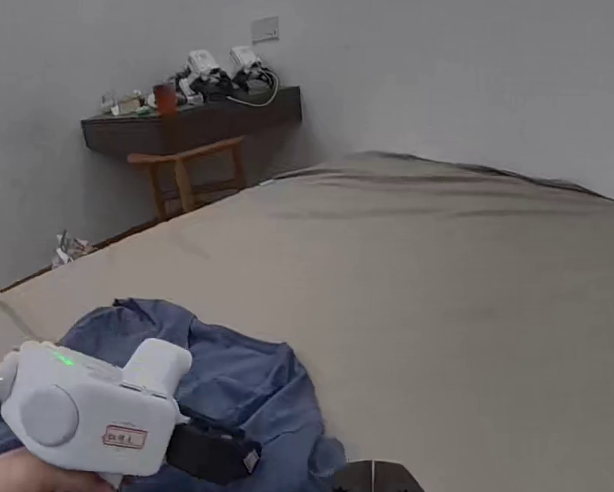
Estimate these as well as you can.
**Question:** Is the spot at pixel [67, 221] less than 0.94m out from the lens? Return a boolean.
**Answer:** False

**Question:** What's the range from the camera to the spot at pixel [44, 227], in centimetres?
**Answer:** Approximately 190.9cm.

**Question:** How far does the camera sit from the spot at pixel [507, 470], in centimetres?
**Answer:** Approximately 33.2cm.

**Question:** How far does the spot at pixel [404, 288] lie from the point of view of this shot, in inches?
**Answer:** Approximately 25.7in.

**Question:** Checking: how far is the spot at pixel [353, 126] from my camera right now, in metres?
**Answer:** Approximately 1.518m.

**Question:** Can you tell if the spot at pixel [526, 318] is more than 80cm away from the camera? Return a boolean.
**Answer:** False

